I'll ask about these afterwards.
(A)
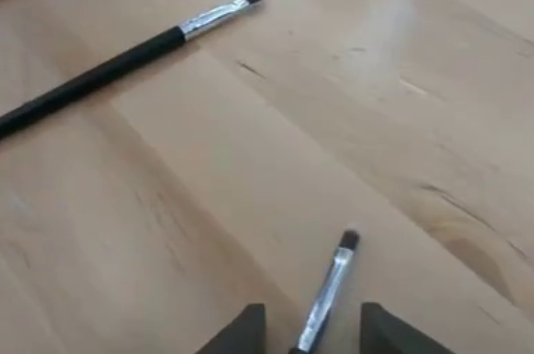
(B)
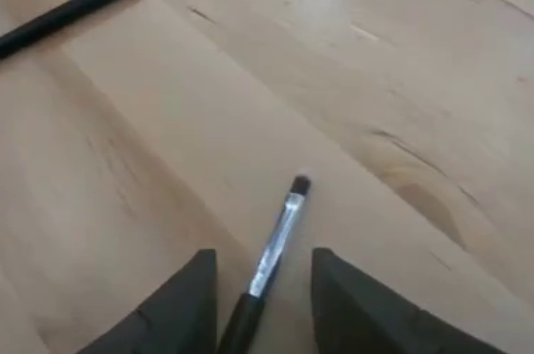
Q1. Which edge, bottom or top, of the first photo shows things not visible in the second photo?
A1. top

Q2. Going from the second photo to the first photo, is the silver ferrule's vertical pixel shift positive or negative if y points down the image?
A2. positive

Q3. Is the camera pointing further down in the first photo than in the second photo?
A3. no

